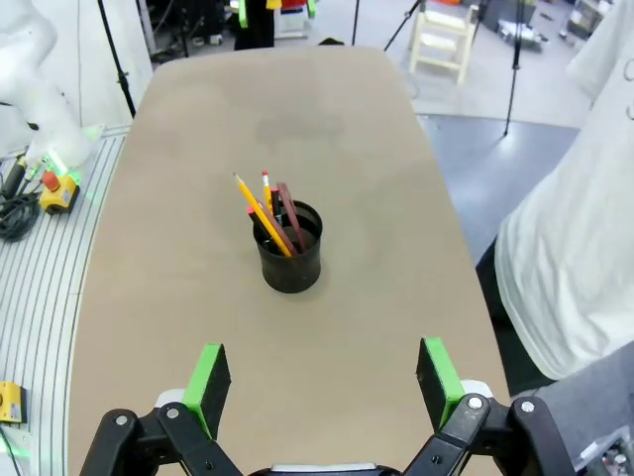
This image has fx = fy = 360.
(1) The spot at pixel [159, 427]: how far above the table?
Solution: 338 mm
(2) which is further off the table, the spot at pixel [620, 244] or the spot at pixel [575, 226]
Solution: The spot at pixel [620, 244]
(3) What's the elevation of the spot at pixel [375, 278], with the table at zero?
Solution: 0 mm
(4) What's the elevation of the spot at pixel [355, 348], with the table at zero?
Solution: 0 mm
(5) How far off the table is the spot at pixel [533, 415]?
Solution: 351 mm
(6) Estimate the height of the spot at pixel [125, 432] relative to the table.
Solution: 347 mm
